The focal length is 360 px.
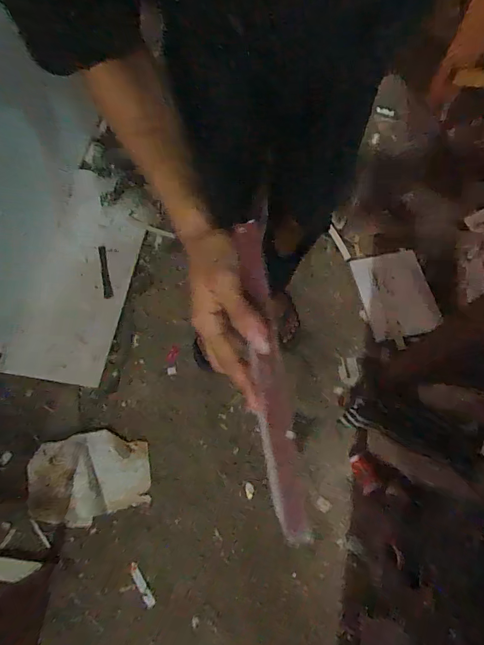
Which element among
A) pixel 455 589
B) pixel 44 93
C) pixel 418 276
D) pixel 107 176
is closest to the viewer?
pixel 455 589

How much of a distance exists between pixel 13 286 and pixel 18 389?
284 mm

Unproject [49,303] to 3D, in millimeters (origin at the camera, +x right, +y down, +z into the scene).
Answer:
(-508, -50, 951)

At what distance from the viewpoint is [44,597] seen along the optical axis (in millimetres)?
764

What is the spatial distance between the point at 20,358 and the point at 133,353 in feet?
0.934

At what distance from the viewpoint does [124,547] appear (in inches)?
33.27

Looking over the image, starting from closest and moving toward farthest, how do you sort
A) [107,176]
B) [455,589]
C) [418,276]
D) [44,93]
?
[455,589] → [44,93] → [418,276] → [107,176]

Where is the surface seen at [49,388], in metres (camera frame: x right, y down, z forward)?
(-0.512, 0.175, 0.956)

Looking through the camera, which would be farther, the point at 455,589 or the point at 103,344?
the point at 103,344

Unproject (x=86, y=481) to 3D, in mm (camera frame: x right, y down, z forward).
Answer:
(-392, 400, 910)

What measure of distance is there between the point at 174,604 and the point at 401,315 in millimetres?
971

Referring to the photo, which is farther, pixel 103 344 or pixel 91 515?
pixel 103 344

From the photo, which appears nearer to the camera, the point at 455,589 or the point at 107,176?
the point at 455,589

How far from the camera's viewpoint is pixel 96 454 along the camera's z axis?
3.053ft

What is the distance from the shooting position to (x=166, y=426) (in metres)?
0.984

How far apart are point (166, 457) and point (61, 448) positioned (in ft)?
0.862

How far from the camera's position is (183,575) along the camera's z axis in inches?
33.49

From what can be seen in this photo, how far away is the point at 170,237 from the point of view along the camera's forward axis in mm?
1256

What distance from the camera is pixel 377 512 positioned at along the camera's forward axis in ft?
2.955

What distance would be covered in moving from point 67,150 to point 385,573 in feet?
4.984

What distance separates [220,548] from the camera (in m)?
0.889

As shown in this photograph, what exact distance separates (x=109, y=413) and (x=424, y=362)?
888 mm

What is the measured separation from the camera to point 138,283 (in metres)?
1.130
